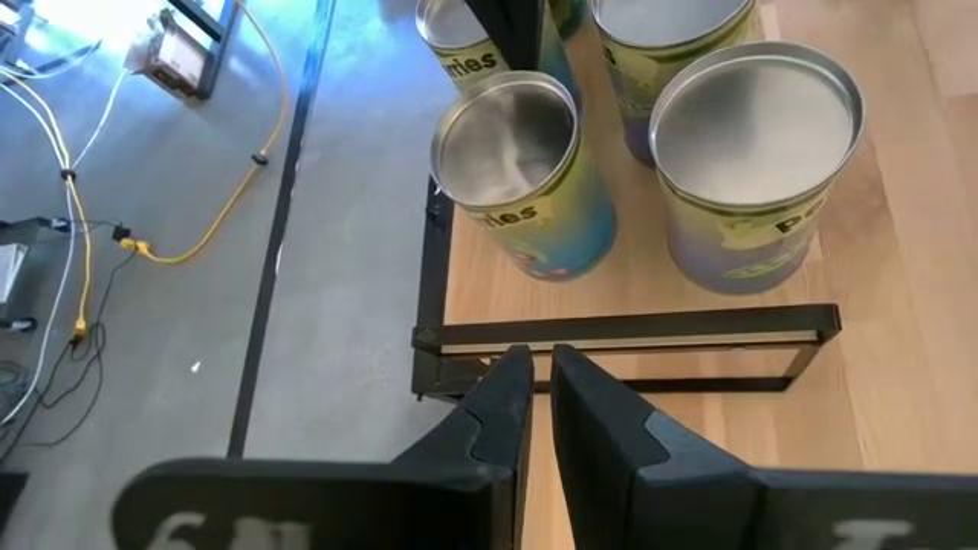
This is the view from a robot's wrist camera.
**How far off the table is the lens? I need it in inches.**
Around 16.0 in

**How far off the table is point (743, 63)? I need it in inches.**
Around 9.3 in

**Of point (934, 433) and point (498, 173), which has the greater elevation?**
Point (498, 173)

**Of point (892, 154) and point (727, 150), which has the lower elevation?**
Point (892, 154)

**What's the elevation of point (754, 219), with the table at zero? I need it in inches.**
Around 9.0 in

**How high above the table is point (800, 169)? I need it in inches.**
Around 9.3 in

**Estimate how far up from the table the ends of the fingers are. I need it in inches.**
Around 11.9 in

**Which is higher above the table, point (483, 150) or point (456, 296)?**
Point (483, 150)

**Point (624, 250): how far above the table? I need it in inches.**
Around 5.7 in

